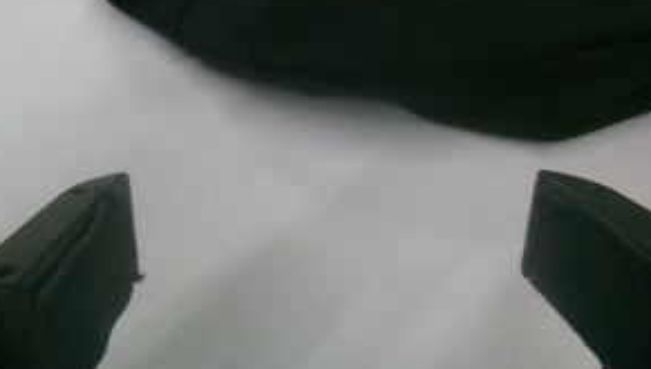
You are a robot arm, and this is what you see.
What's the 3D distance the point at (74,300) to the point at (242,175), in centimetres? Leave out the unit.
9
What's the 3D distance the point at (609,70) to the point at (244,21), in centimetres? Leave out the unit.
14
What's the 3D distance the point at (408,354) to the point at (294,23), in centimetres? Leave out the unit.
11
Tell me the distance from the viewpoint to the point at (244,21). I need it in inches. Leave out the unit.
7
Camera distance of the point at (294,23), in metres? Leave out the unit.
0.17
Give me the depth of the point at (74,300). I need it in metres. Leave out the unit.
0.07
